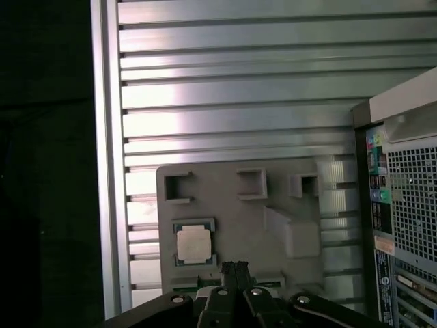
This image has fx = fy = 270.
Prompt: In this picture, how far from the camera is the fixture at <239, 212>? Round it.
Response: The depth of the fixture at <239, 212> is 36 cm.

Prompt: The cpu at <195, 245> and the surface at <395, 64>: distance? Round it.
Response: Measured point to point, the cpu at <195, 245> and the surface at <395, 64> are 37 cm apart.

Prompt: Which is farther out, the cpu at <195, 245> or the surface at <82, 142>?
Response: Of the cpu at <195, 245> and the surface at <82, 142>, the more distant from the viewpoint is the surface at <82, 142>.

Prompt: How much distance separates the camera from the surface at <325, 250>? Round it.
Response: The camera depth at the surface at <325, 250> is 37 cm.

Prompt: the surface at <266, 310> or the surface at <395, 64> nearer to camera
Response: Measured from the camera, the closer of the surface at <266, 310> and the surface at <395, 64> is the surface at <266, 310>.

